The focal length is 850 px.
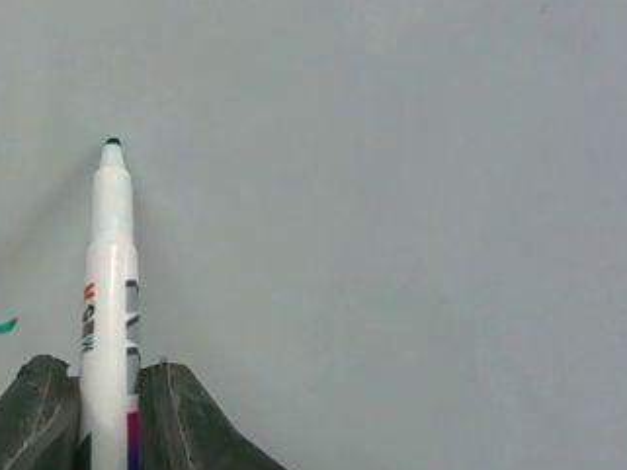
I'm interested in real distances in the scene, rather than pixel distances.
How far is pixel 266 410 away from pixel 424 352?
0.130 feet

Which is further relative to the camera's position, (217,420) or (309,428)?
(309,428)

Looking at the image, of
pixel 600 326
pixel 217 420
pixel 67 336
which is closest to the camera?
pixel 217 420

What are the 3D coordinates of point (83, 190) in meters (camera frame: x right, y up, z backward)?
(-0.049, 0.010, -0.176)

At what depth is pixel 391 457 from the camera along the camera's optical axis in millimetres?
219

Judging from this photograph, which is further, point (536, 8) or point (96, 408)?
point (536, 8)

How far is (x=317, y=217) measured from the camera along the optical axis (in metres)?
0.188

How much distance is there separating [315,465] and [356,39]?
0.349ft

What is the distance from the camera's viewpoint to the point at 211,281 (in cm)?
19.1

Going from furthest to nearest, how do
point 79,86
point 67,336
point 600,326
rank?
point 600,326 → point 67,336 → point 79,86

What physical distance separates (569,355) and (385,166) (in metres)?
0.067

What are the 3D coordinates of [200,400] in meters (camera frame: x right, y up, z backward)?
(-0.016, -0.023, -0.115)

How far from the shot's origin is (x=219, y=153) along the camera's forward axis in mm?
178

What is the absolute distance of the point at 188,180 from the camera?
179 millimetres

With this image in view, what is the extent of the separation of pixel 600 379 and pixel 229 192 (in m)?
0.101

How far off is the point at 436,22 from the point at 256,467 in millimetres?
110

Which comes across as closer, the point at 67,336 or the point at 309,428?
the point at 67,336

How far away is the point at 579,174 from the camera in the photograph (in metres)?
0.193

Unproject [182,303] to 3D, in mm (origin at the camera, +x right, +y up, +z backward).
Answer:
(-30, -16, -192)

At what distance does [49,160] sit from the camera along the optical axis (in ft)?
0.566

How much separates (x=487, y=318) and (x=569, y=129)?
0.046 m

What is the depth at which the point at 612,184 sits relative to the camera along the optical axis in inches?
7.70

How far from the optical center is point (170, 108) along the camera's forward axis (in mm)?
172
